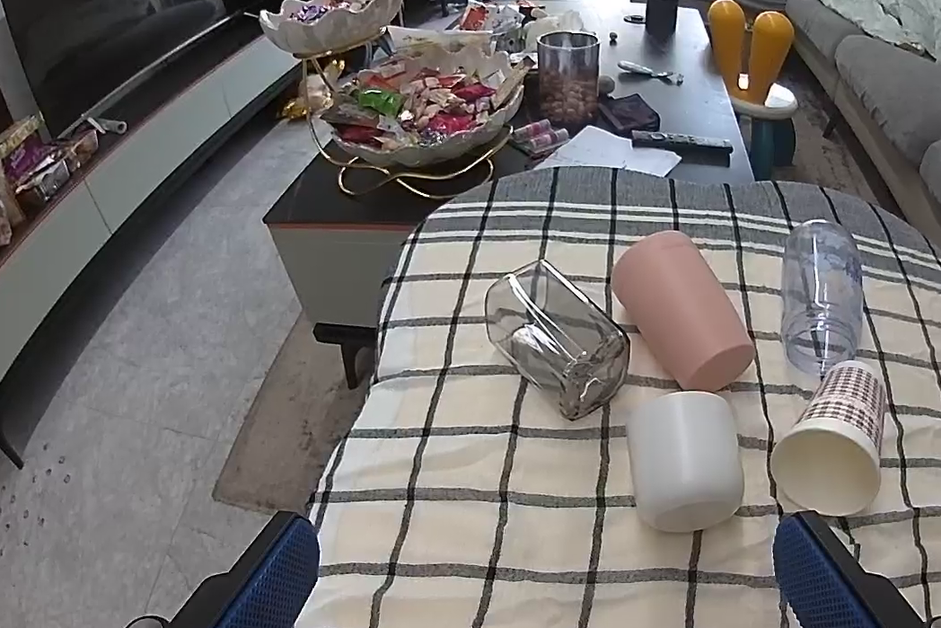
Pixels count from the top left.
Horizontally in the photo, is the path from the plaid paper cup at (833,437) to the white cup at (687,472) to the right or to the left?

Left.

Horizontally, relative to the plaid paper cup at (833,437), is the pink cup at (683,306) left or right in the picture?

Left.

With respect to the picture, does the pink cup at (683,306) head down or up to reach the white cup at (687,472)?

Down.

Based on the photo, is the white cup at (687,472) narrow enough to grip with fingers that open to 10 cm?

Yes.

